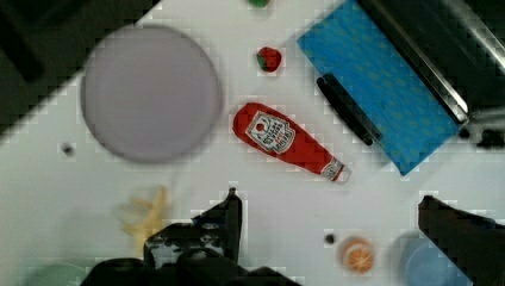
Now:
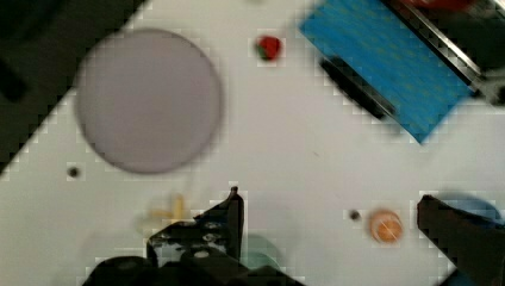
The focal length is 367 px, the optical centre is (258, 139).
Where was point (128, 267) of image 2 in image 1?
on the gripper
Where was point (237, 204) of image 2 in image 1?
on the gripper
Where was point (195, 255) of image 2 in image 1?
on the gripper
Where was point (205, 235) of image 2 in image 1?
on the gripper
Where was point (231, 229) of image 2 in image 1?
on the gripper
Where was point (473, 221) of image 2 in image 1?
on the gripper
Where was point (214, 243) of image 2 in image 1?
on the gripper
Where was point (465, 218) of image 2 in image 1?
on the gripper
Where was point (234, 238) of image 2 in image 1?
on the gripper
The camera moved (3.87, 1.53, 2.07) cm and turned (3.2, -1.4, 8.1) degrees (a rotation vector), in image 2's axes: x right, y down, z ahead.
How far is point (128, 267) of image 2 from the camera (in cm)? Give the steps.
Same point in image 1: it moves with the camera, so can't triangulate
Depth by eye ≈ 9.2 cm
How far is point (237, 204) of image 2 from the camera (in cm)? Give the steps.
Same point in image 1: it moves with the camera, so can't triangulate
Depth by eye ≈ 14.1 cm
